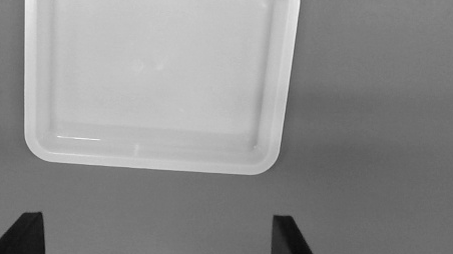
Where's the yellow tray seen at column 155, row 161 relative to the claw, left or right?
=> left
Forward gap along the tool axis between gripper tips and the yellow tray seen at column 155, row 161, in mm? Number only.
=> 343
